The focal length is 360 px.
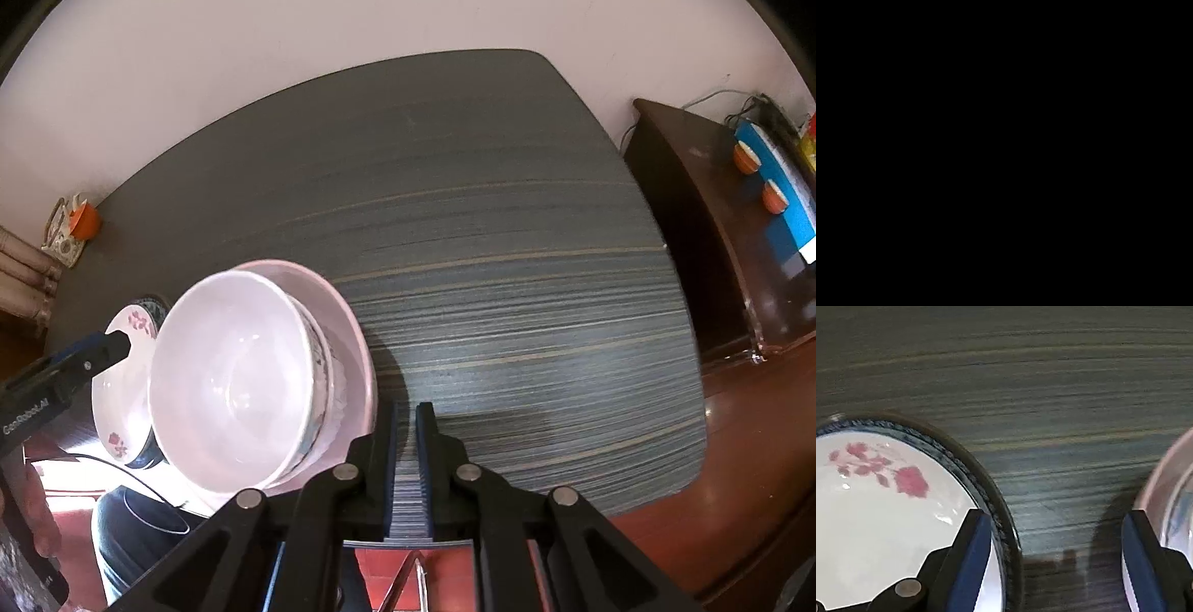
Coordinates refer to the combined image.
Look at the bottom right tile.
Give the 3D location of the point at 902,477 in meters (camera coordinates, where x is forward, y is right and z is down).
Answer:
(0.210, -0.062, 0.011)

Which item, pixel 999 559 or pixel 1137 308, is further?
pixel 1137 308

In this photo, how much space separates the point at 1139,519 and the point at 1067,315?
215mm

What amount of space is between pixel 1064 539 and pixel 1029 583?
37mm

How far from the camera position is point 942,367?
25.7 cm

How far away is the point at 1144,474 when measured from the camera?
0.236 meters

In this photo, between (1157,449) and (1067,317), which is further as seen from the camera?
(1067,317)

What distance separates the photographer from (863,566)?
209 millimetres

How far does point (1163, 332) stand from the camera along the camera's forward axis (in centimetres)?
26.8

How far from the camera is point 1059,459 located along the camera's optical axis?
0.239 metres

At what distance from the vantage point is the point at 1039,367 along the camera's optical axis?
0.257 m

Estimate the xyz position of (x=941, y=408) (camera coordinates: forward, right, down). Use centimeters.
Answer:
(24.8, -4.5, -3.4)

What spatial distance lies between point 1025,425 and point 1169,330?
0.155 metres

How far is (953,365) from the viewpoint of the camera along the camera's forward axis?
257mm

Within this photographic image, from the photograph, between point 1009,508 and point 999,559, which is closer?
point 999,559

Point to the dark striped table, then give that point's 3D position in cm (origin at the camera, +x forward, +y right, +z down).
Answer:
(1059,310), at (27.2, 4.3, -12.1)

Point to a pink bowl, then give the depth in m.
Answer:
(1181,452), 0.143 m

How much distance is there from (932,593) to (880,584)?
148 millimetres

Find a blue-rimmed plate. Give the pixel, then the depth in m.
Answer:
(966,462), 0.212 m

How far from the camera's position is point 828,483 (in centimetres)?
21.1
